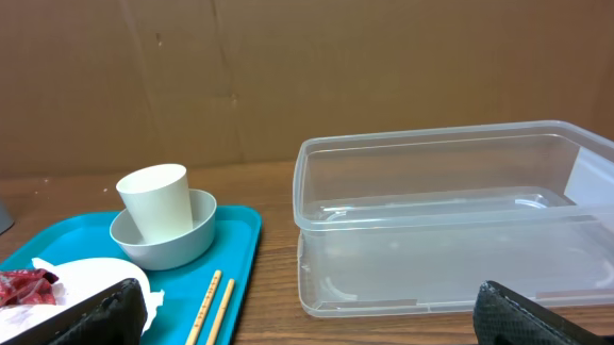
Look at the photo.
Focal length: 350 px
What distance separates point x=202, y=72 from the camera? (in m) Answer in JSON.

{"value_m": 0.584}

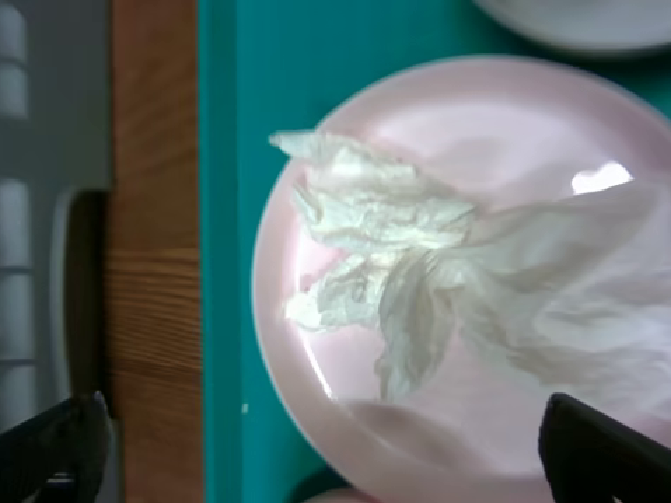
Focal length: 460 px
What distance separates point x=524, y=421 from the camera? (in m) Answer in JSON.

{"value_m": 0.190}

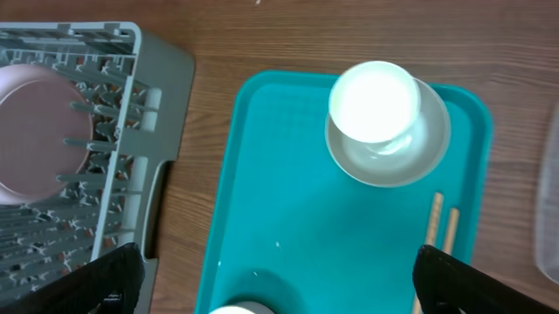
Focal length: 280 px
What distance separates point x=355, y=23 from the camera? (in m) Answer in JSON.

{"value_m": 0.362}

